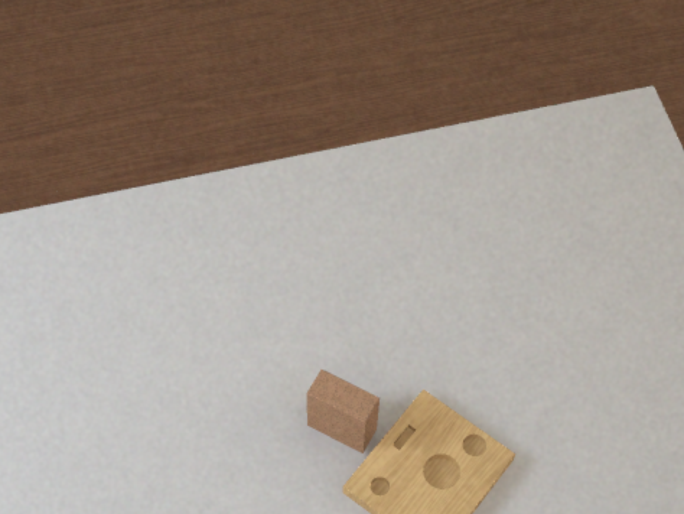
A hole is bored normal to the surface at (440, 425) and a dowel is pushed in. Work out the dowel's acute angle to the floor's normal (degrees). 0°
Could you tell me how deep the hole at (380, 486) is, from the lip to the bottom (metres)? 0.007 m
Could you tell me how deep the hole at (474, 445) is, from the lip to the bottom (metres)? 0.008 m
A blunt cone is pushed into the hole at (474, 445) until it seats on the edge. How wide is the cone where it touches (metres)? 0.020 m
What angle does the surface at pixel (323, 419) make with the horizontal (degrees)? 90°
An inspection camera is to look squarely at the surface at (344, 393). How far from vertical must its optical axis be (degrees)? 0°
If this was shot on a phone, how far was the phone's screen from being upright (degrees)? 59°
